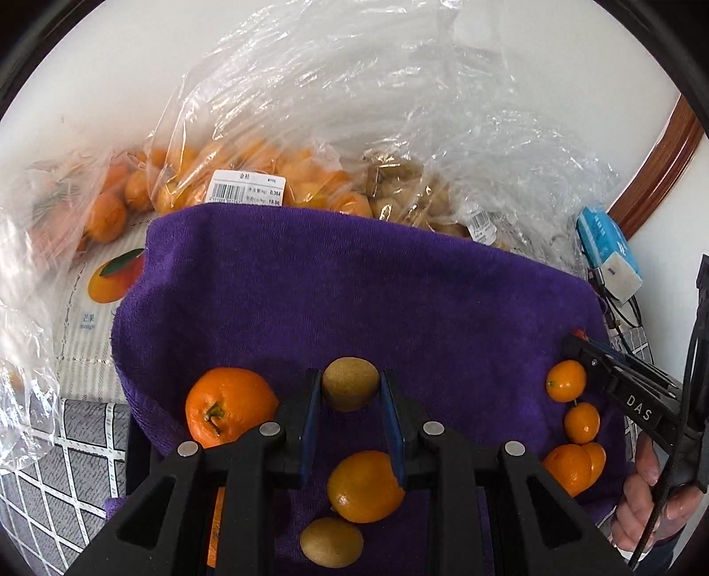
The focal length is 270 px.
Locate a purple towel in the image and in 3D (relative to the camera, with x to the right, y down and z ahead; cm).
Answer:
[355,288], at (0.3, -1.1, 16.0)

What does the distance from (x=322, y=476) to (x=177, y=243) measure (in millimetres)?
135

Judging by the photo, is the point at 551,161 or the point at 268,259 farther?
the point at 551,161

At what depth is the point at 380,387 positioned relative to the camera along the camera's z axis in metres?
0.116

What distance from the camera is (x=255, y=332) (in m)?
0.137

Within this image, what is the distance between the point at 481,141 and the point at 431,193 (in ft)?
0.271

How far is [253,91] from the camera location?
142mm

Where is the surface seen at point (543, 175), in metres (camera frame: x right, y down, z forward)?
(0.196, -0.134, 0.201)

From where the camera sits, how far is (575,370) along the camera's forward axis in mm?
138

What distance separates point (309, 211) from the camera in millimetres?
144

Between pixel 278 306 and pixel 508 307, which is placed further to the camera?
pixel 508 307

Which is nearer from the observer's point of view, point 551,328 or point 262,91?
point 262,91

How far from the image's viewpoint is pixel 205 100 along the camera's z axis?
0.133 m

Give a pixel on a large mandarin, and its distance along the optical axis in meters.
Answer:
(231, 406), 0.087 meters

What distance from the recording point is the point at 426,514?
105 millimetres

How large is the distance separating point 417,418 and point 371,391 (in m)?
0.035

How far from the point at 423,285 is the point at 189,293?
0.136 meters

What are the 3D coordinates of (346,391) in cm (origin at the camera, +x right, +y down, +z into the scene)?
(-0.2, 3.6, 11.3)

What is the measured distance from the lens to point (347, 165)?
0.186m

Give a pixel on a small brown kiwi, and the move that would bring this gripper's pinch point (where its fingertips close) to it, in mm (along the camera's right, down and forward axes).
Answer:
(350, 386), offset (0, -1, -18)
